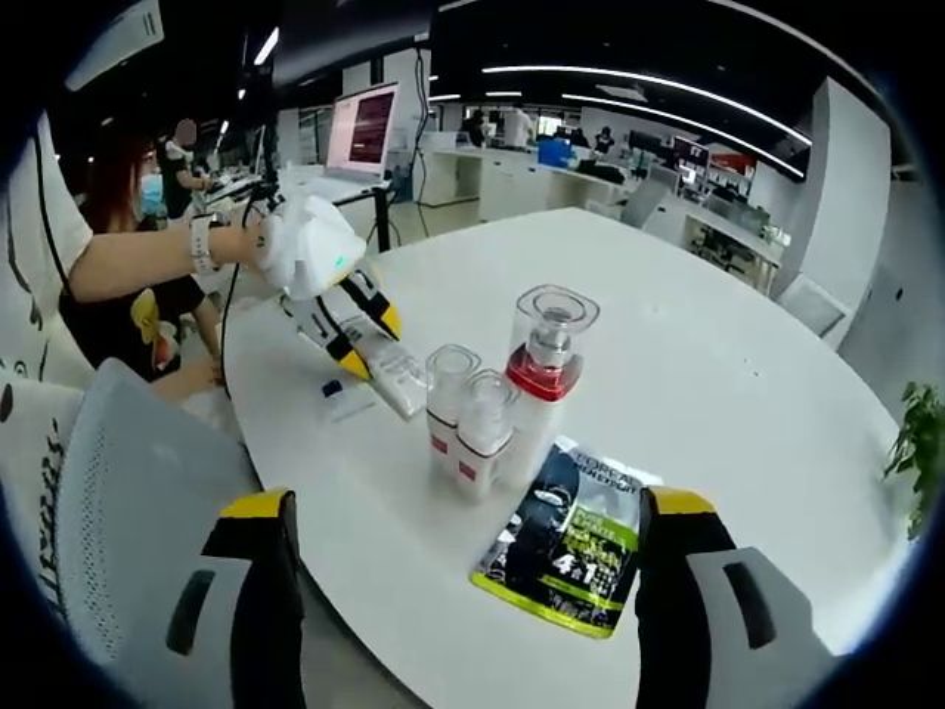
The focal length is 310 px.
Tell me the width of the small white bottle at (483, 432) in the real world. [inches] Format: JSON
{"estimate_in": 1.3}
